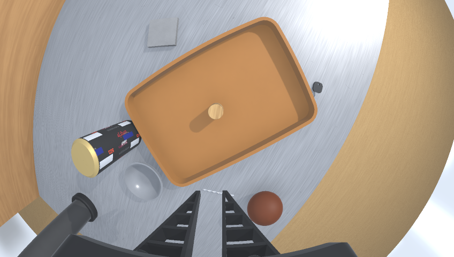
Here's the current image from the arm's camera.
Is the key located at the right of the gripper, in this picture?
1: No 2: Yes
2
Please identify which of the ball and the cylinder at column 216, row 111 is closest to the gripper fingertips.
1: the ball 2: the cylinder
2
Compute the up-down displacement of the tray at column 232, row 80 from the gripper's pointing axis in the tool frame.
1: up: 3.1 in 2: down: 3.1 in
1
